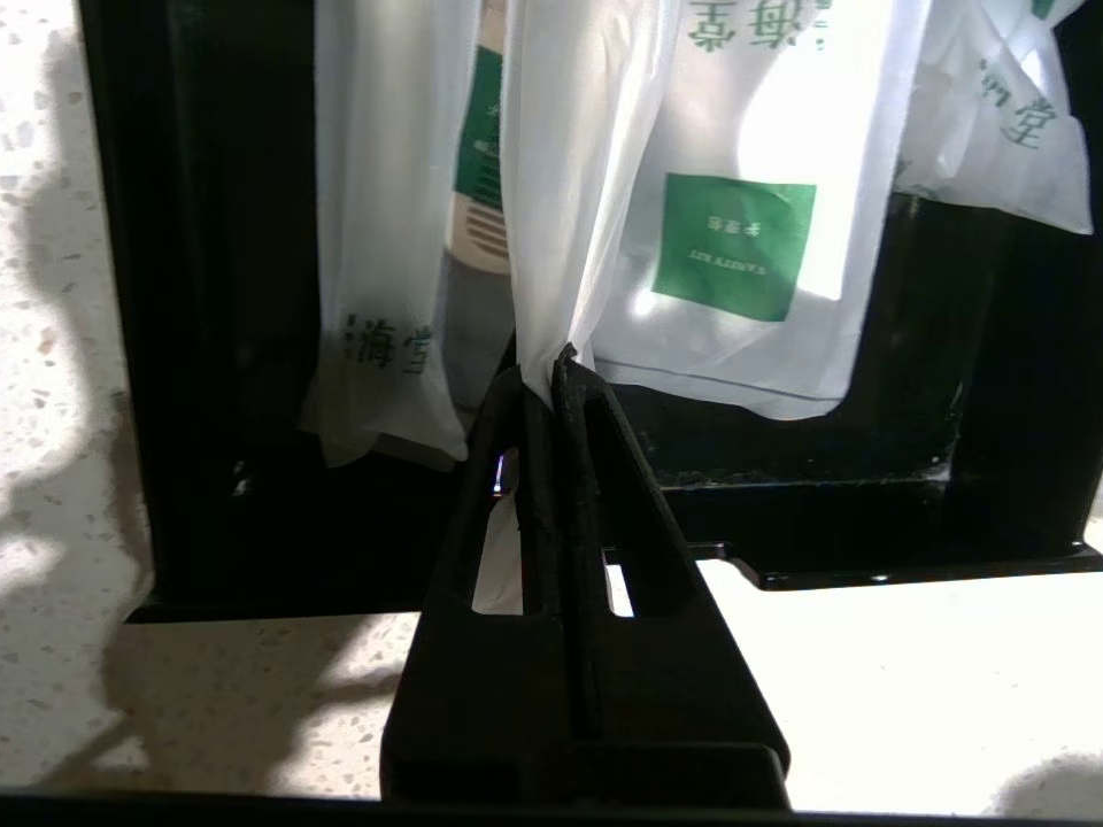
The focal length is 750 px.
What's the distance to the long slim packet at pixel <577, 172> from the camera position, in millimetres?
It's about 133mm away.

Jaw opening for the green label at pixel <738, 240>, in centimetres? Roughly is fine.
About 3cm across.

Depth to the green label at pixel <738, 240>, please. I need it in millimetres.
Somewhere near 157mm.

